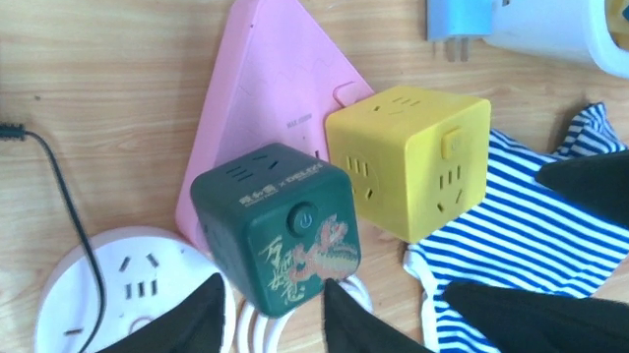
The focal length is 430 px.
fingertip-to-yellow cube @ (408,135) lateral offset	right 2 inches
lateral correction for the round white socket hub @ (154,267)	left
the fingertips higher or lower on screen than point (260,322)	higher
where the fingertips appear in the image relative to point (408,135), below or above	below
